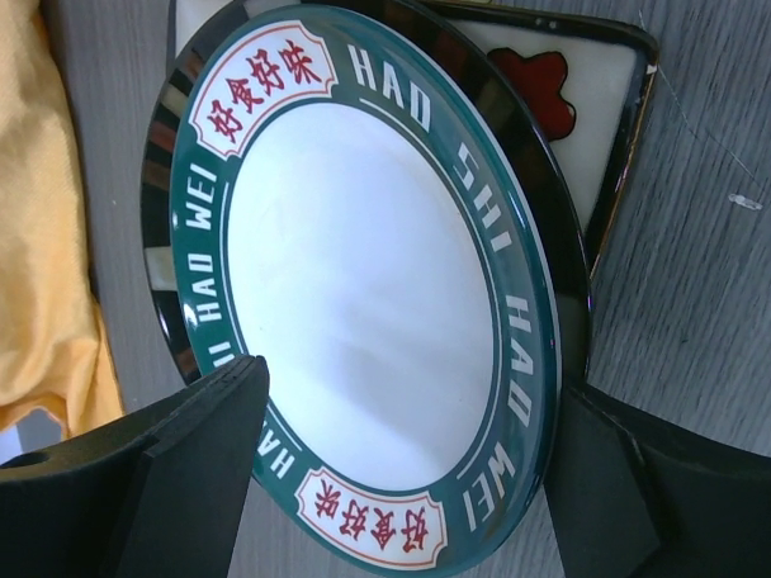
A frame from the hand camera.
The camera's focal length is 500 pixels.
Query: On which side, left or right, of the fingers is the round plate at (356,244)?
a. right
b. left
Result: b
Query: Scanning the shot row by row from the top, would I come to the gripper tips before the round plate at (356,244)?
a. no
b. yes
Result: a
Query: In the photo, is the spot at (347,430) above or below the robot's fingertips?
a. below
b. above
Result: a
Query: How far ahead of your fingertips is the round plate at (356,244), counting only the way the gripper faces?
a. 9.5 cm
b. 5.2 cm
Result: b
